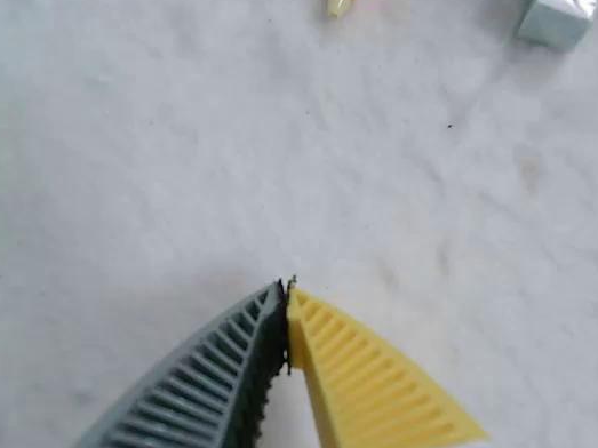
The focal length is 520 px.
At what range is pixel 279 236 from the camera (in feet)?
0.533

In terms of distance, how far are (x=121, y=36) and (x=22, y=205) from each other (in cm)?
6.5

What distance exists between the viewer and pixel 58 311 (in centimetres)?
16.7

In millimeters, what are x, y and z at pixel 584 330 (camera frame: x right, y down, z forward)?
(83, 31, 149)

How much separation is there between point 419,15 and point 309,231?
79 mm

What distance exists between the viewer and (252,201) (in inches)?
6.48

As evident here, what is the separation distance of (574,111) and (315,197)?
0.277 feet

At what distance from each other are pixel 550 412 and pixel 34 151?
17.9 centimetres

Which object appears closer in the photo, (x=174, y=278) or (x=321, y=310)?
(x=321, y=310)

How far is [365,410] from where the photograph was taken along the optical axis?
0.301 ft

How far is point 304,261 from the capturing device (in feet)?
0.527

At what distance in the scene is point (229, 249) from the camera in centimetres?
16.4

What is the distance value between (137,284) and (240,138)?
5.6cm

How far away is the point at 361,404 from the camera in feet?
0.306

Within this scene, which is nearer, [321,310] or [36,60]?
[321,310]

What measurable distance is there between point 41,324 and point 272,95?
0.103 metres

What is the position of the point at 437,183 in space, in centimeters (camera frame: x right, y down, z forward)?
(4.3, -1.3, 15.9)

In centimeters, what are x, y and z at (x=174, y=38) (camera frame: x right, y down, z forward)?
(-4.2, -6.2, 17.3)

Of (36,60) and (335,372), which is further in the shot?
(36,60)

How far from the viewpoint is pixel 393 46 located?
0.541ft

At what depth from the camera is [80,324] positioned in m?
0.166
